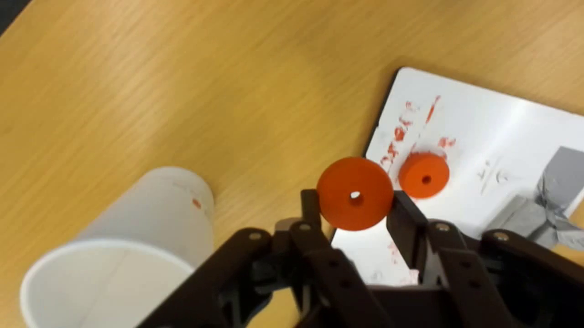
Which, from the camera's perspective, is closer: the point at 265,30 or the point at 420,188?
the point at 265,30

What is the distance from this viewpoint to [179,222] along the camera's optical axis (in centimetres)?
17.3

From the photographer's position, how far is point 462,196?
0.274 meters

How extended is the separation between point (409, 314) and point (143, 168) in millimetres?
214

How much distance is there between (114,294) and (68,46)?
153mm

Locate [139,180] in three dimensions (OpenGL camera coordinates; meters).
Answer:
(-0.107, -0.010, -0.234)

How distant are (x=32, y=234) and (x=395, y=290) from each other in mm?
284

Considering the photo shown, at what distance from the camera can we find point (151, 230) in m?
0.156

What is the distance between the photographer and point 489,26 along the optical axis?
223 millimetres

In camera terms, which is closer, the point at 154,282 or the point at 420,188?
the point at 154,282

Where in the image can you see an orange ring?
(355,214)

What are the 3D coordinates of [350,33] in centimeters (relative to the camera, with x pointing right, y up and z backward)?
(3.7, 8.6, -21.7)

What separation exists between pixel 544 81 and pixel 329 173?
7.79 inches

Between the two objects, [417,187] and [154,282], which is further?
[417,187]

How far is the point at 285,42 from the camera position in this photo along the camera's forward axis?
8.51 inches

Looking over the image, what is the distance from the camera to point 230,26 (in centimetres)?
20.9

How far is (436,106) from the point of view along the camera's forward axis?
237 millimetres

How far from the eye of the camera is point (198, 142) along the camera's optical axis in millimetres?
240
